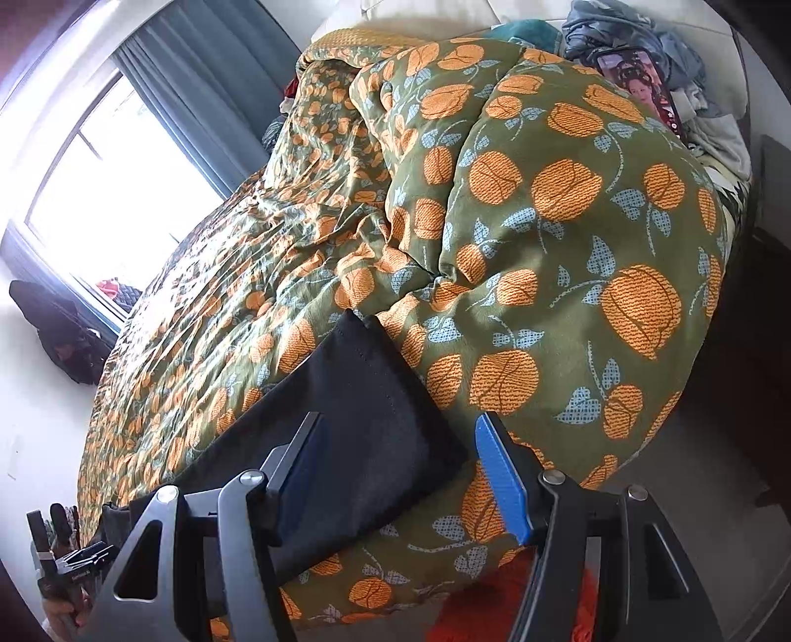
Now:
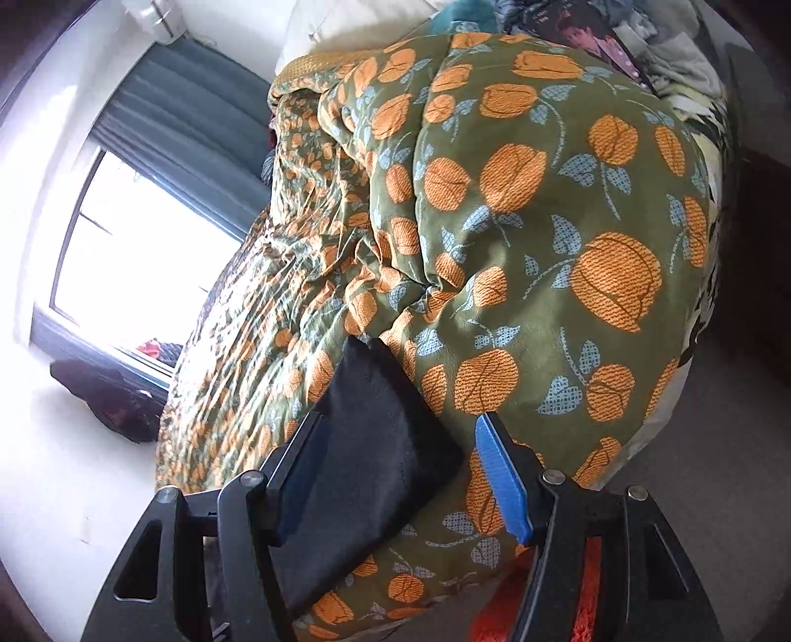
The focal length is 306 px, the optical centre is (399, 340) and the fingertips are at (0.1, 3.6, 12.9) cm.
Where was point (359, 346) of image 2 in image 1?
[356, 322]
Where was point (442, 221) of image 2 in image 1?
[479, 213]
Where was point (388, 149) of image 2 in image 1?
[435, 130]
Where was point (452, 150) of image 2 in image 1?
[509, 147]
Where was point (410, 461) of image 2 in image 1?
[419, 454]
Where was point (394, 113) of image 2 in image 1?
[450, 98]
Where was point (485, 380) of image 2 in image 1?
[505, 378]
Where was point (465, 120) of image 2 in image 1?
[530, 125]
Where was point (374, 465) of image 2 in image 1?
[361, 452]
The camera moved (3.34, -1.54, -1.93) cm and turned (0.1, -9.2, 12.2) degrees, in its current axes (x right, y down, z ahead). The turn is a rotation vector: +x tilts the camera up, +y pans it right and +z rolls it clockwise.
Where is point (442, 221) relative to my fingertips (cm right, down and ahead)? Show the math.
Same point in image 1: (479, 213)
Lens distortion: small
Corrected for the turn = (479, 213) rotated by (-0.1, 9.2, -12.2) degrees = (503, 187)
Disparity in x = 503 − 442 = 61 px
Pixels from centre = 503 − 399 = 104 px
Depth = (focal length × move right − pixels from centre × move ahead) ÷ disparity = (306 × 3.34 − 104 × (-1.93)) ÷ 61 = (1022.04 − (-200.72)) ÷ 61 = 1222.76 ÷ 61 = 20.0 cm
Right of the camera ≈ 3.0 cm
Down from the camera ≈ -8.2 cm
From the fingertips = (right, down, depth) − fingertips = (3.0, -8.2, 20.0) − (0.1, 3.6, 12.9) = (2.9, -11.8, 7.1) cm
Between the fingers? no
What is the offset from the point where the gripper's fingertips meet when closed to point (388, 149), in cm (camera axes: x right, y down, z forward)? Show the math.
Same point in image 1: (435, 130)
Lens distortion: large, but it has little effect on this depth
Corrected for the turn = (435, 130) rotated by (-0.1, 9.2, -12.2) degrees = (439, 118)
Disparity in x = 439 − 388 = 51 px
Pixels from centre = 439 − 399 = 40 px
Depth = (focal length × move right − pixels from centre × move ahead) ÷ disparity = (306 × 3.34 − 40 × (-1.93)) ÷ 51 = (1022.04 − (-77.2)) ÷ 51 = 1099.24 ÷ 51 = 21.6 cm
Right of the camera ≈ -0.9 cm
Down from the camera ≈ -15.7 cm
From the fingertips = (right, down, depth) − fingertips = (-0.9, -15.7, 21.6) − (0.1, 3.6, 12.9) = (-1.0, -19.3, 8.7) cm
Between the fingers? no
